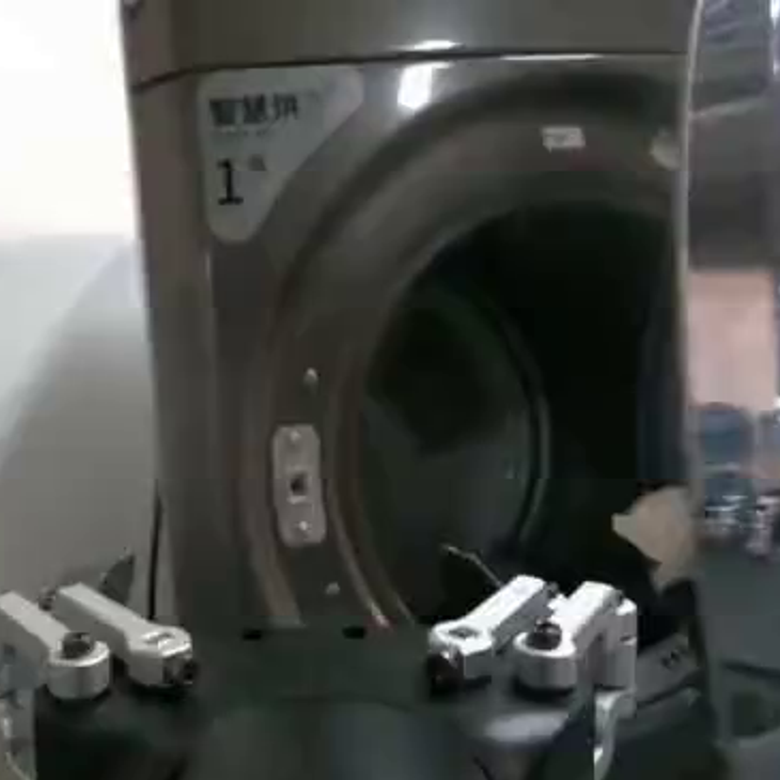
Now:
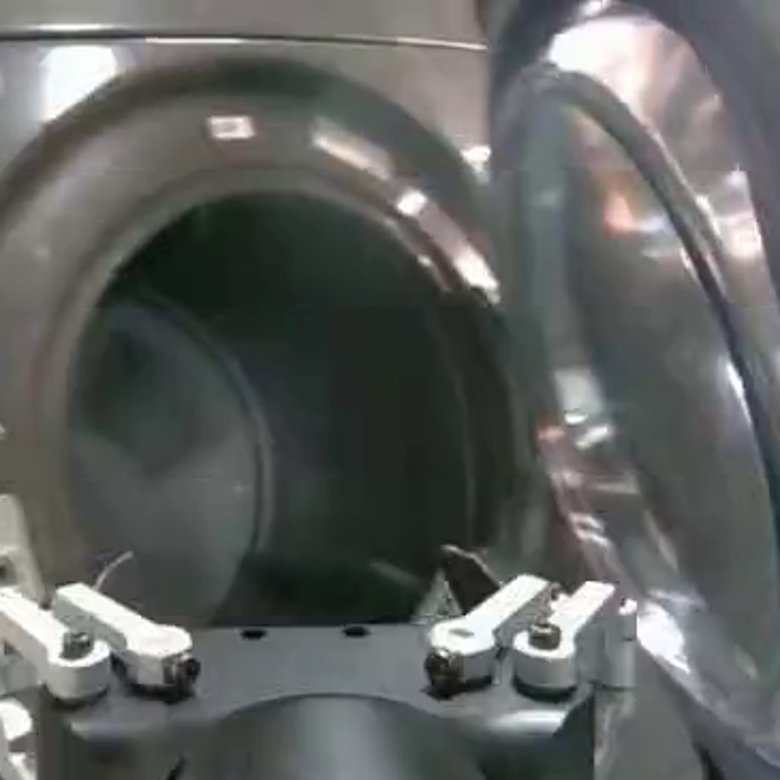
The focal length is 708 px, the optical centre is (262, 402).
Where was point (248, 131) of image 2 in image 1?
[577, 141]
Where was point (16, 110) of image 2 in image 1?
[371, 119]
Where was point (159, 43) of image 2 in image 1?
[512, 61]
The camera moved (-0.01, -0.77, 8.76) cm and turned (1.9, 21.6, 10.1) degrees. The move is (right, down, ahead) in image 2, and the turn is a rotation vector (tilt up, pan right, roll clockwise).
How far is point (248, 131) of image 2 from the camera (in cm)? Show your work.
Same point in image 1: (577, 141)
Lens distortion: small
Corrected for the turn = (577, 141) rotated by (-1.9, -21.6, -10.1) degrees = (248, 162)
Disparity in y = 162 - 131 = 31 px
Pixels from centre = 162 - 402 = -240 px
Depth = (focal length × move down - pixels from centre × move ahead) / disparity = (708 × (-0.77) - (-240) × 8.76) / 31 = (-545.16 - (-2102.4)) / 31 = 1557.24 / 31 = 50.2 cm
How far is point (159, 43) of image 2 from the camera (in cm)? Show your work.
Same point in image 1: (512, 61)
Lens distortion: small
Corrected for the turn = (512, 61) rotated by (-1.9, -21.6, -10.1) degrees = (178, 90)
Disparity in y = 90 - 43 = 47 px
Pixels from centre = 90 - 402 = -312 px
Depth = (focal length × move down - pixels from centre × move ahead) / disparity = (708 × (-0.77) - (-312) × 8.76) / 47 = (-545.16 - (-2733.12)) / 47 = 2187.96 / 47 = 46.6 cm
